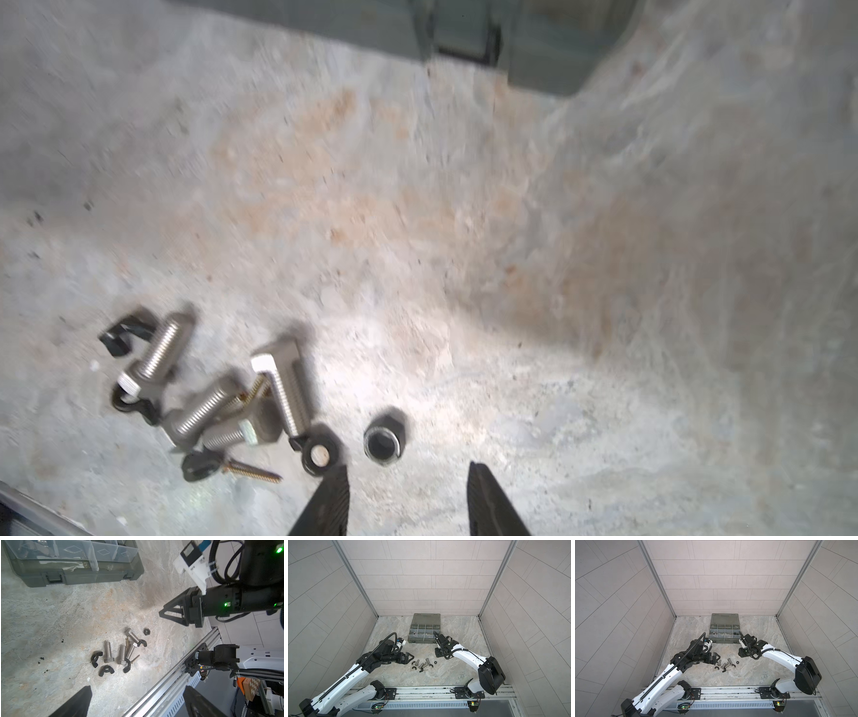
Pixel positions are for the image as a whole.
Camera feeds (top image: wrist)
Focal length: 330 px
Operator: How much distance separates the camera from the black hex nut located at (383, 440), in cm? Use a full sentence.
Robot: The black hex nut located at (383, 440) sits 17.1 centimeters from the camera.
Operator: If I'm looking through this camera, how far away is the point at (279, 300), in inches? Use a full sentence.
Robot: Along the camera's viewing axis, the point at (279, 300) is 7.3 inches out.
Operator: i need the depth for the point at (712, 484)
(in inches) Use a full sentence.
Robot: The point at (712, 484) is at a depth of 6.0 inches.
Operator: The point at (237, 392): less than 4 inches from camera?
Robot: No.
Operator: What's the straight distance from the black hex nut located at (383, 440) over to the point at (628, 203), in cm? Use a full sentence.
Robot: The black hex nut located at (383, 440) and the point at (628, 203) are 16.2 centimeters apart.
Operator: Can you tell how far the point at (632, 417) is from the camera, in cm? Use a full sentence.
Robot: The point at (632, 417) is at a depth of 15.8 centimeters.
